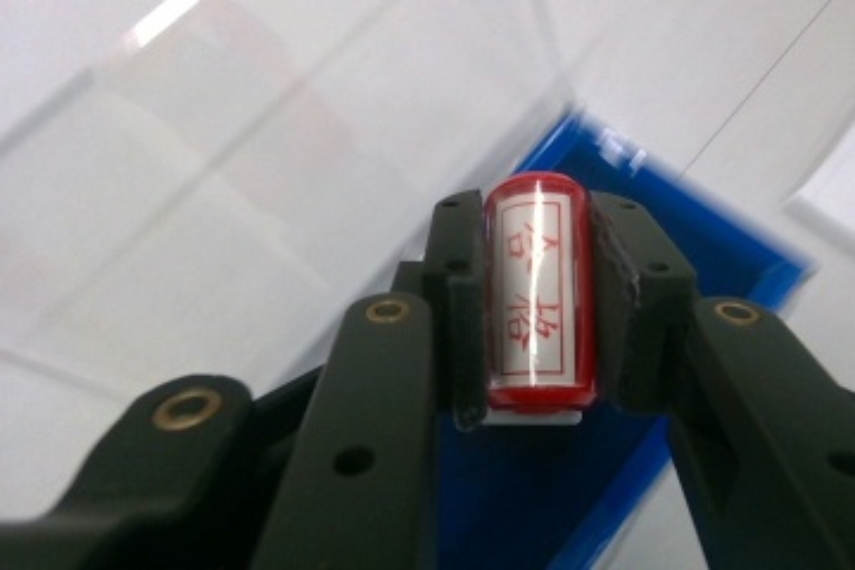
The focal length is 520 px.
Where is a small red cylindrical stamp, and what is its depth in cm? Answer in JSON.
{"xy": [537, 302], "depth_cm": 10.2}
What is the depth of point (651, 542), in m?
0.136
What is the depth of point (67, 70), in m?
0.203
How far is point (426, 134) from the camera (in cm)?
18.1
